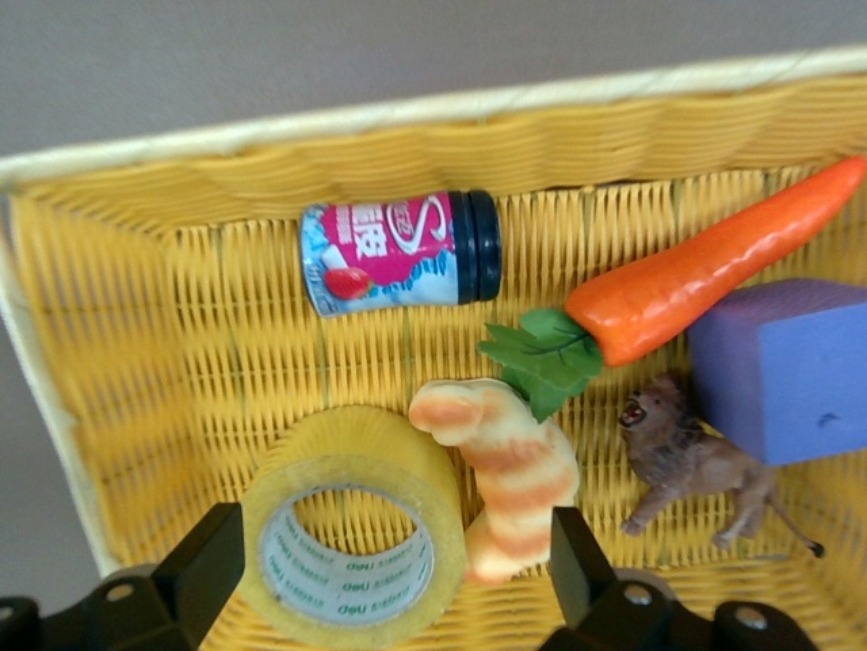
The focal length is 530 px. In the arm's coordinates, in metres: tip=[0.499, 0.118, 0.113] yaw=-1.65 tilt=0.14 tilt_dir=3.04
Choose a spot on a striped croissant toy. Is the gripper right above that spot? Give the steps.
Striped croissant toy: at (522, 460)
Spot straight below the gripper: (413, 400)
Offset right in the image: about 0.052 m
Offset up in the image: about -0.023 m
Image right, in the arm's axes = (cos(yaw), sin(yaw)) = (cos(-1.65), sin(-1.65)) = (-0.079, -0.997)
Image up, in the arm's axes = (-sin(yaw), cos(yaw)) = (0.997, -0.079)
Move = offset right * image right + offset up * image up = 0.052 * (-0.079, -0.997) + (-0.023) * (0.997, -0.079) = (-0.027, -0.050) m
Goal = tip + move = (0.499, 0.118) + (-0.027, -0.050) = (0.472, 0.068) m
Length of the move = sqrt((-0.027)^2 + (-0.050)^2) = 0.057 m
Lined up (within 0.02 m)? 0.057 >= 0.02, so no
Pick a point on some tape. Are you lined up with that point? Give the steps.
Tape: at (323, 596)
Spot straight below the gripper: (413, 400)
Offset right in the image: about -0.048 m
Offset up in the image: about -0.102 m
Image right, in the arm's axes = (cos(yaw), sin(yaw)) = (cos(-1.65), sin(-1.65)) = (-0.079, -0.997)
Image up, in the arm's axes = (-sin(yaw), cos(yaw)) = (0.997, -0.079)
Move = offset right * image right + offset up * image up = -0.048 * (-0.079, -0.997) + (-0.102) * (0.997, -0.079) = (-0.098, 0.056) m
Goal = tip + move = (0.499, 0.118) + (-0.098, 0.056) = (0.401, 0.174) m
Length of the move = sqrt((-0.098)^2 + 0.056^2) = 0.113 m
Lined up (within 0.02 m)? 0.113 >= 0.02, so no
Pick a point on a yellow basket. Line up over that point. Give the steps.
Yellow basket: at (172, 345)
Spot straight below the gripper: (413, 400)
Offset right in the image: about -0.121 m
Offset up in the image: about 0.024 m
Image right, in the arm's axes = (cos(yaw), sin(yaw)) = (cos(-1.65), sin(-1.65)) = (-0.079, -0.997)
Image up, in the arm's axes = (-sin(yaw), cos(yaw)) = (0.997, -0.079)
Move = offset right * image right + offset up * image up = -0.121 * (-0.079, -0.997) + 0.024 * (0.997, -0.079) = (0.033, 0.119) m
Goal = tip + move = (0.499, 0.118) + (0.033, 0.119) = (0.532, 0.237) m
Length of the move = sqrt(0.033^2 + 0.119^2) = 0.123 m
Already lined up (within 0.02 m)? 0.123 >= 0.02, so no
